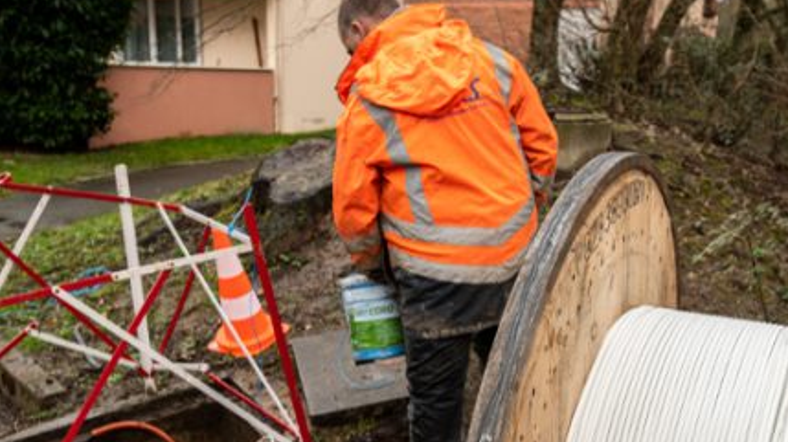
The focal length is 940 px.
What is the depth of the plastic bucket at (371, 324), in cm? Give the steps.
Edge pixels: (354, 271), (371, 362)
Physical size ≈ 38.0 cm
Size in the image = √((371 − 354)² + (362 − 271)²) = 93 px
Depth = focal length × physical size ÷ size in the image = 940 × 38.0 ÷ 93 = 384.1 cm
